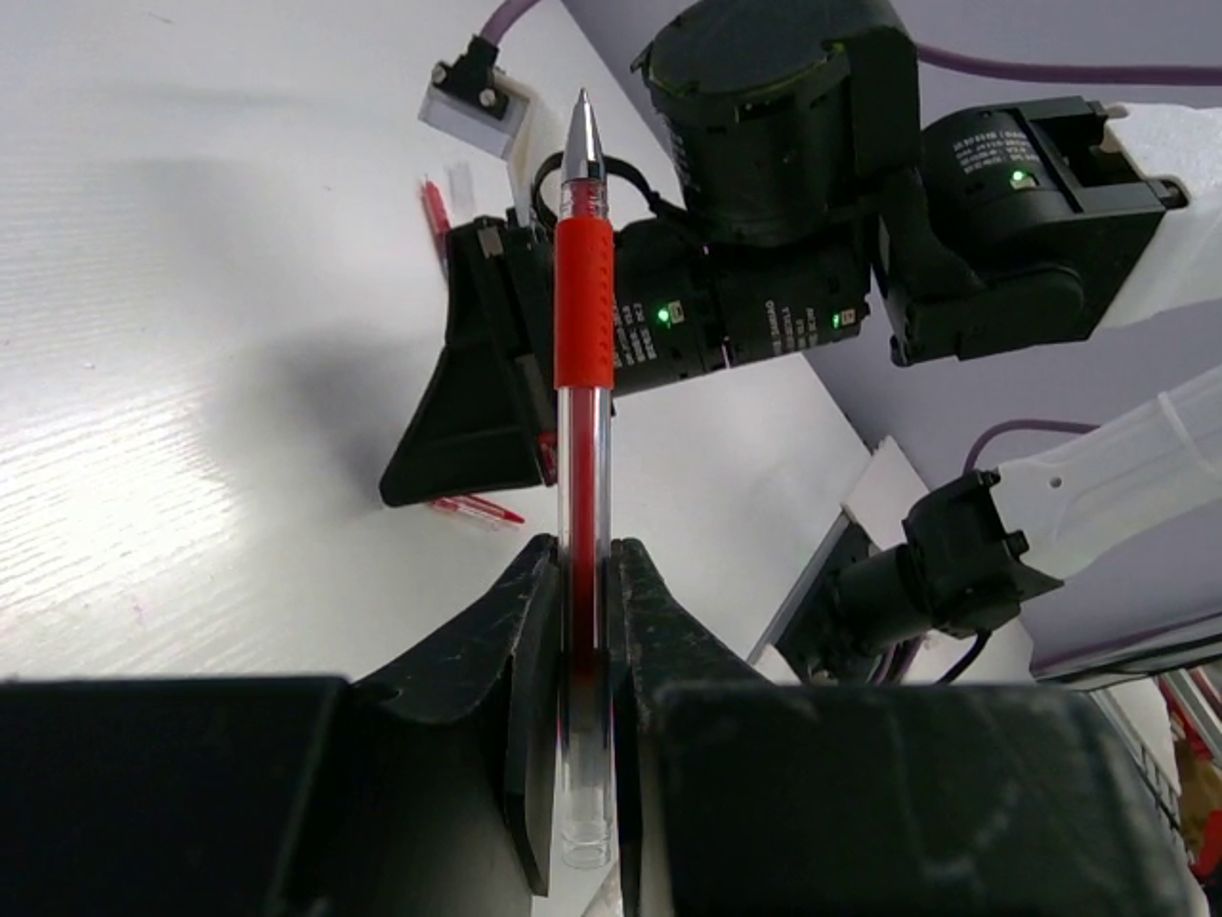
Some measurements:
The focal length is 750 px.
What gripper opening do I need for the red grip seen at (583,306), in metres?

0.010 m

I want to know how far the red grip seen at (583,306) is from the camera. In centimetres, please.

12.7 cm

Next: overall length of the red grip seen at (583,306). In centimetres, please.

3.0 cm

